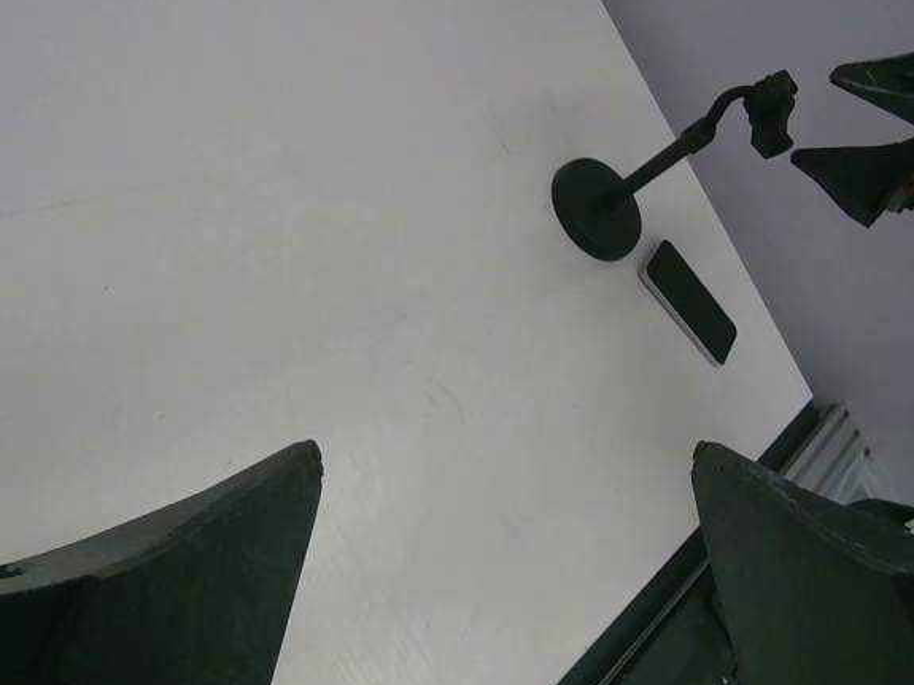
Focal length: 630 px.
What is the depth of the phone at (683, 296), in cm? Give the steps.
Real size ≈ 14.3 cm
Edge pixels: (652, 256), (729, 353)
Size in pixels = √((729 − 652)² + (353 − 256)²) = 124 px
Distance from the camera = focal length × real size / size in pixels = 630 × 14.3 / 124 = 72.7 cm
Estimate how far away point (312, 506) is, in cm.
14.4
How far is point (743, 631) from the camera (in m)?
0.117
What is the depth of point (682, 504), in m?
0.605
